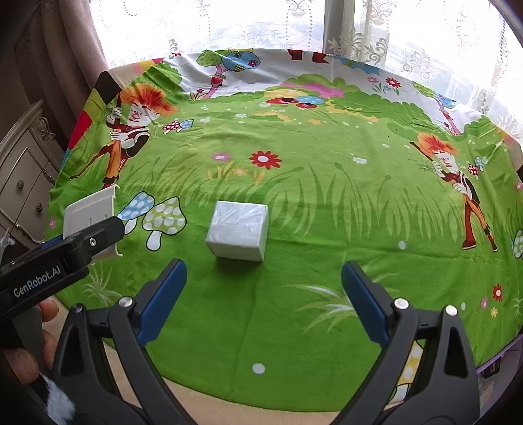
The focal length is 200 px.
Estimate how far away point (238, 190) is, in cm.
21.9
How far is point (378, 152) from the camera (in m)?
0.256
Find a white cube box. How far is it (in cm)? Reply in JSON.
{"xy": [237, 233], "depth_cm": 15.2}
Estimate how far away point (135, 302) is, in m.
0.064
